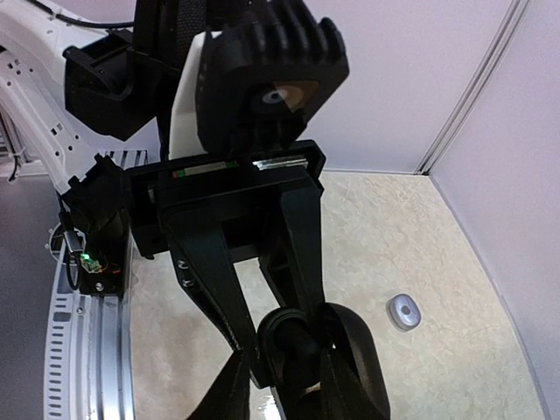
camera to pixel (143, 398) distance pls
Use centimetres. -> 29.2cm, roughly.
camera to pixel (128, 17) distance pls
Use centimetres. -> 35.9cm, roughly.
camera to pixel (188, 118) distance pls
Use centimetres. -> 11.1cm, roughly.
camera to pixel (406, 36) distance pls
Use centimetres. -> 47.8cm, roughly.
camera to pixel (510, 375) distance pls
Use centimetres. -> 39.9cm, roughly.
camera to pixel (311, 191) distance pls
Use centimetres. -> 13.3cm, roughly.
